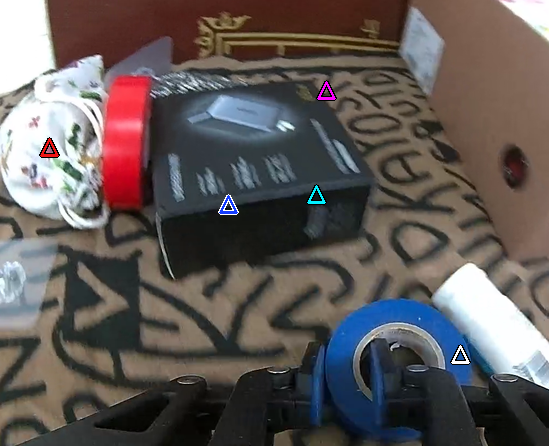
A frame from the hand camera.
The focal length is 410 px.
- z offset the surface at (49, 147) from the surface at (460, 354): 4.9 centimetres.
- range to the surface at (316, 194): 17.8 centimetres.
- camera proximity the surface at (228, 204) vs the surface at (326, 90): The surface at (228, 204).
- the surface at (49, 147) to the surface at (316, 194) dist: 13.6 centimetres.
